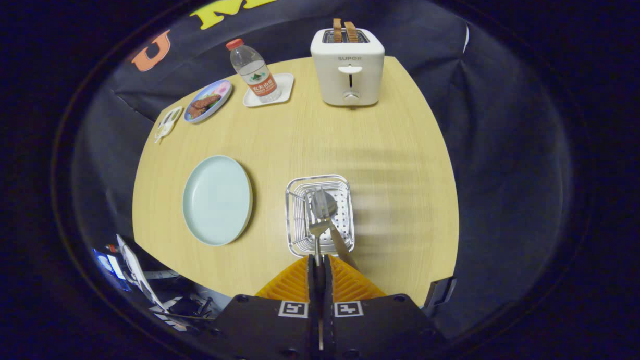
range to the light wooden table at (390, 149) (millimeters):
295
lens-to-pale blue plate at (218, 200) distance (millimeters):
308
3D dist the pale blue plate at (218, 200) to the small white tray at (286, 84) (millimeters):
369
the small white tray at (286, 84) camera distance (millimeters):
372
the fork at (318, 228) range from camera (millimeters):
163
